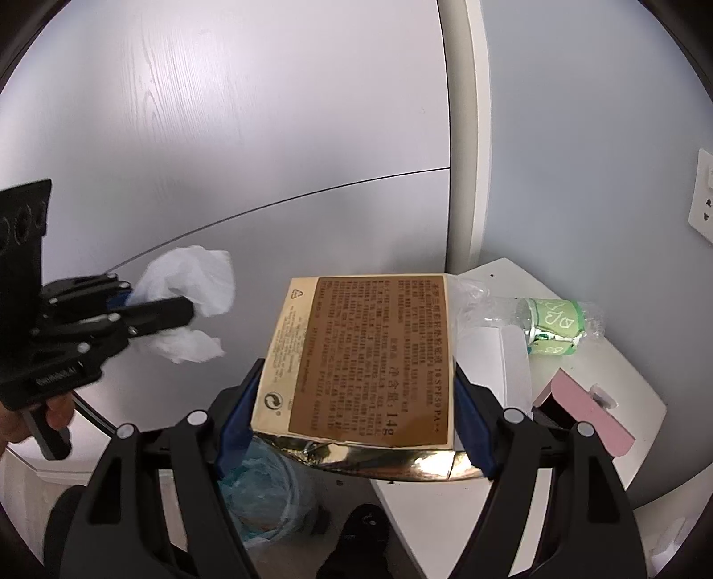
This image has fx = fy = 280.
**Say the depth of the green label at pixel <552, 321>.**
approx. 0.230 m

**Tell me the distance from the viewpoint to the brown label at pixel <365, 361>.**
approx. 0.104 m

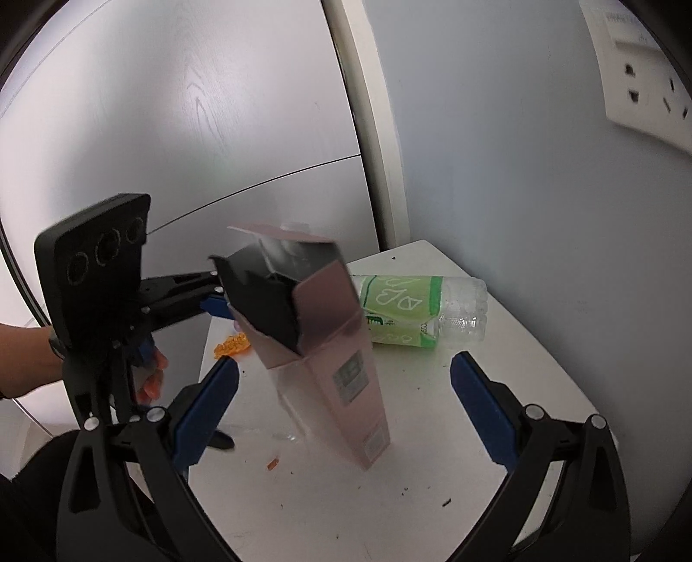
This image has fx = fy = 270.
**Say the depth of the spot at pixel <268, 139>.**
approx. 0.395 m

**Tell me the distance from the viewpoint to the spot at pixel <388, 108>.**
approx. 0.364 m

